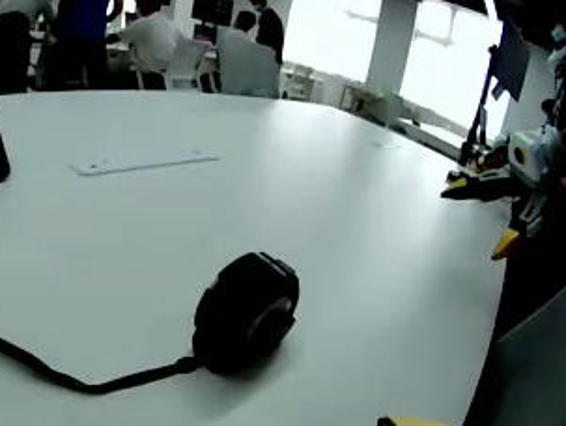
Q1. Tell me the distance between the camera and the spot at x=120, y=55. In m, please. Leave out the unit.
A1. 3.08

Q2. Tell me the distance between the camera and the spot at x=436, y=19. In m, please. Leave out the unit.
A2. 5.13

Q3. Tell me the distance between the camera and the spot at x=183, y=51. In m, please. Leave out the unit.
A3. 3.22

